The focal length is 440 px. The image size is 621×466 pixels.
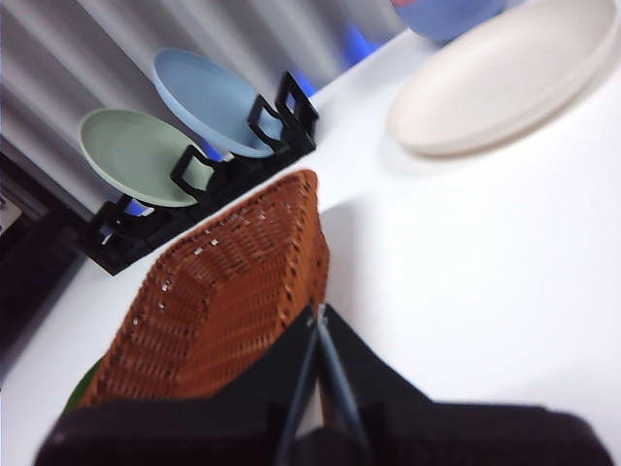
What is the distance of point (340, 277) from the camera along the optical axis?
0.344 meters

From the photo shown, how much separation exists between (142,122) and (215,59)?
0.536 ft

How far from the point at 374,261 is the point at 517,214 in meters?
0.105

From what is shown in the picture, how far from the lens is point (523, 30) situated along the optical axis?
1.391 feet

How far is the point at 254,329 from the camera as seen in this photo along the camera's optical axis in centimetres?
34.2

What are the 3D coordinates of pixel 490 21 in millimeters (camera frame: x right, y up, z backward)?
(176, 215, -450)

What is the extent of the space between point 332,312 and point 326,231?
0.933 feet

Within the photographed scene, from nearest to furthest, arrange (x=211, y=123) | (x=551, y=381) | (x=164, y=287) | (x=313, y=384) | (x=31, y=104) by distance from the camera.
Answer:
(x=313, y=384)
(x=551, y=381)
(x=164, y=287)
(x=211, y=123)
(x=31, y=104)

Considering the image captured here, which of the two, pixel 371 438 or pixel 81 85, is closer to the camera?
pixel 371 438

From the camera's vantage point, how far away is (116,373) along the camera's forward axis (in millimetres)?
329

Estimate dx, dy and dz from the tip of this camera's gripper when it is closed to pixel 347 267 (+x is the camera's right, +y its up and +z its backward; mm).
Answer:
(23, 1, -224)

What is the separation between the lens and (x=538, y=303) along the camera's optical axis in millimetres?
228

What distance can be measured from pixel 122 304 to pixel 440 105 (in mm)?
466

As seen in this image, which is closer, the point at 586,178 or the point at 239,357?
the point at 586,178

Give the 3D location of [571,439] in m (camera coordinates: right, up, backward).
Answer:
(0.031, -0.025, -0.053)

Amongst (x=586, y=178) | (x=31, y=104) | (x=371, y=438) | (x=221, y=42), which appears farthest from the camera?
(x=31, y=104)

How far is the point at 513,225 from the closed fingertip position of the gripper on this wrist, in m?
0.198

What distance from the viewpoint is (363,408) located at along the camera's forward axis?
73 millimetres

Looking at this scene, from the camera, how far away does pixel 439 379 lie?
23.2 cm

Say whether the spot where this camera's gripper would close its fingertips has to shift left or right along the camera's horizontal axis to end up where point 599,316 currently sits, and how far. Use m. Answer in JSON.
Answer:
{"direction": "right", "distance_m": 0.130}

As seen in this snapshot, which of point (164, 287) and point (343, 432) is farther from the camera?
point (164, 287)

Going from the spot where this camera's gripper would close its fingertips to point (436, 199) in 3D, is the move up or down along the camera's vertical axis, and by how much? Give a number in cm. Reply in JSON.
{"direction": "up", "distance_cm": 5.5}

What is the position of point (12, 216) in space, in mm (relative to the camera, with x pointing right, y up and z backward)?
(-598, 29, -857)

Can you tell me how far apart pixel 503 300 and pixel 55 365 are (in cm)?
57.1

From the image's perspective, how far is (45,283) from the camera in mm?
894

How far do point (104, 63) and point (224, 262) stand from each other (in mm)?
525

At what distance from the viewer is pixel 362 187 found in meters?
0.424
